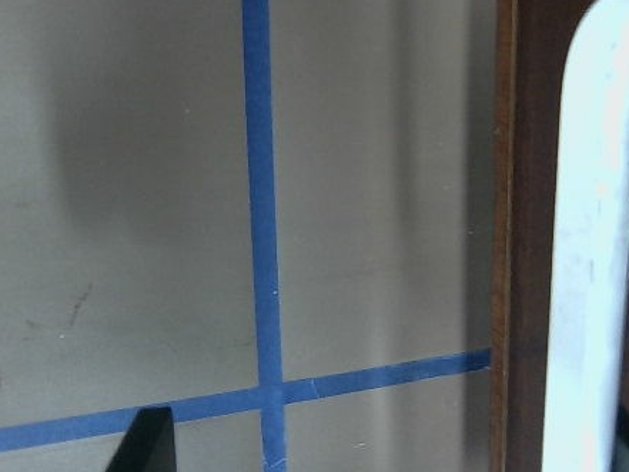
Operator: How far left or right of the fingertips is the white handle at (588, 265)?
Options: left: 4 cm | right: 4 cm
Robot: right: 4 cm
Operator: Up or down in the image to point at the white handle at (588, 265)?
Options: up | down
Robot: up
